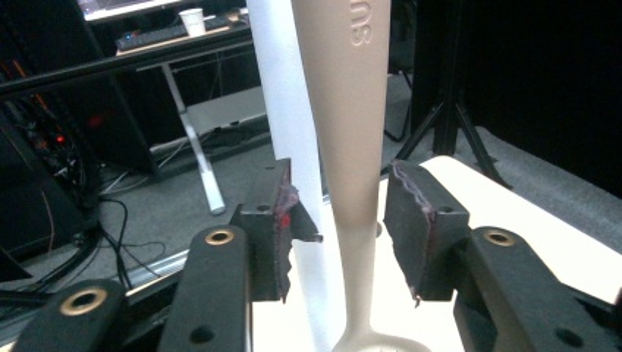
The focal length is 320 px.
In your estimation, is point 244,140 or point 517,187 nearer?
point 517,187

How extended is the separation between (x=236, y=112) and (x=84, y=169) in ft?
2.685

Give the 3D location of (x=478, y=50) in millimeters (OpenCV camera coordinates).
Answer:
(785, -589, 1481)

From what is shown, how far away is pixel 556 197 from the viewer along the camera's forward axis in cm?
133.9

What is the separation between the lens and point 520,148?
1485 millimetres

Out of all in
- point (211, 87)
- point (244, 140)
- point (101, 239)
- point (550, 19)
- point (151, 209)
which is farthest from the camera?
point (244, 140)

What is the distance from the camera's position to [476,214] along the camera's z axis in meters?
0.507

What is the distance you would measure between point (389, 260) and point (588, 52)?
1216 millimetres

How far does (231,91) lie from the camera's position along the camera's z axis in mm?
1693

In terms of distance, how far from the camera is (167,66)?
1.440 m

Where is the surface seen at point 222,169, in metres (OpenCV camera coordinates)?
(-0.483, -0.038, 1.732)

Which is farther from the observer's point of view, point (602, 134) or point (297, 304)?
point (602, 134)

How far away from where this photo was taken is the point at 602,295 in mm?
381

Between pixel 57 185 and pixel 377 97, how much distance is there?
5.003 feet

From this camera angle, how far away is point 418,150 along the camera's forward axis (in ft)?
6.004

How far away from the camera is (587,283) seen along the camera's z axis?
394 mm

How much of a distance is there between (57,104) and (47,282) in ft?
2.866

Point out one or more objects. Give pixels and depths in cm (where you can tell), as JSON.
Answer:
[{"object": "tripod", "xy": [446, 123], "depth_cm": 155.1}, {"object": "floor", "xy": [110, 220], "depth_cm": 147.5}, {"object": "thin post", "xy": [283, 103]}, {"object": "cup", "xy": [191, 22], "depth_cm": 115.0}, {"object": "spoon handle", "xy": [345, 110]}]
